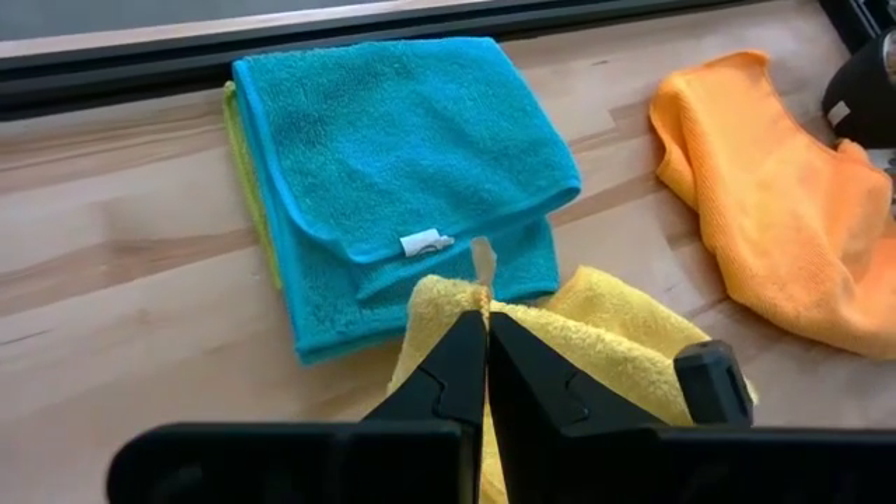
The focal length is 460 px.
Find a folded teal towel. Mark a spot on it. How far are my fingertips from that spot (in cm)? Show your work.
Where the fingertips would meet: at (493, 335), depth ~ 11.0 cm
Folded teal towel: at (399, 167), depth ~ 23.4 cm
Forward = object depth - fingertip depth = 23.4 - 11.0 = 12.4 cm
Right of the fingertips ~ -3.7 cm
Down from the fingertips ~ -6.5 cm
Total distance = sqrt(forward**2 + right**2 + down**2) = sqrt(12.4**2 + (-3.7)**2 + (-6.5)**2) = 14.5 cm
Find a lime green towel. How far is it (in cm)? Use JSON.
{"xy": [247, 167], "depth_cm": 24.0}
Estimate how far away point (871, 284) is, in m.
0.337
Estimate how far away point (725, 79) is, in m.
0.374
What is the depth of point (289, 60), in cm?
24.3
